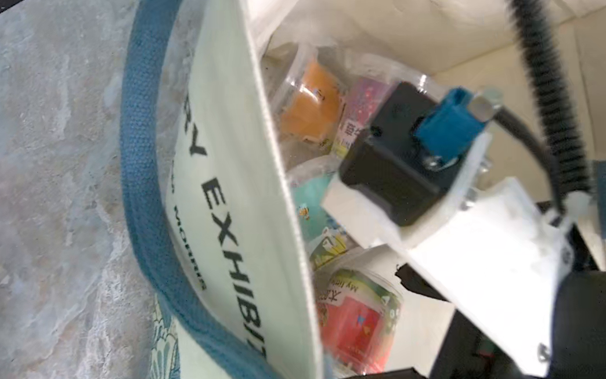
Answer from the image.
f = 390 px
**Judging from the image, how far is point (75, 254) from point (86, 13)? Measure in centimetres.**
About 21.3cm.

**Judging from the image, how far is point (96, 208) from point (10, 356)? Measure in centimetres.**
About 11.7cm.

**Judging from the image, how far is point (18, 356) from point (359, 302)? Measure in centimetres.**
About 25.6cm.

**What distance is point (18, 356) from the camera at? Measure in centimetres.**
About 29.3cm.

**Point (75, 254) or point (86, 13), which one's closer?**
Point (75, 254).

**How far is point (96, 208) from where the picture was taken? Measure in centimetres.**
About 32.3cm.

